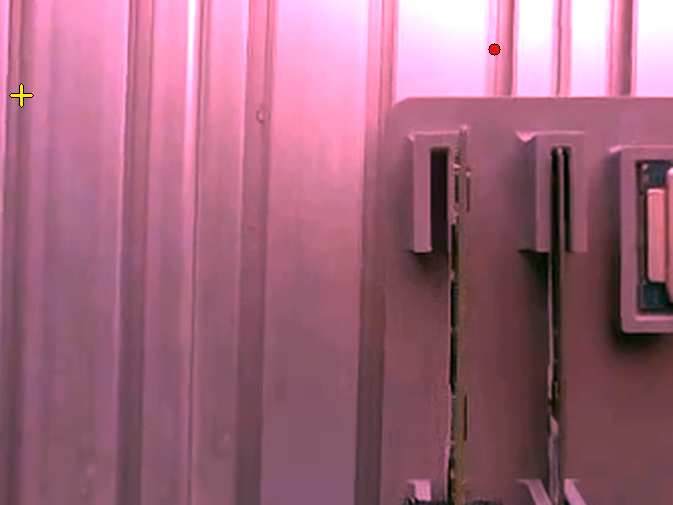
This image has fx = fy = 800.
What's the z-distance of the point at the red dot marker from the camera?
Roughly 261 mm.

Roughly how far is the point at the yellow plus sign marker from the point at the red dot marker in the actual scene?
Roughly 158 mm.

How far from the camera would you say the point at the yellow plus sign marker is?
Roughly 273 mm.

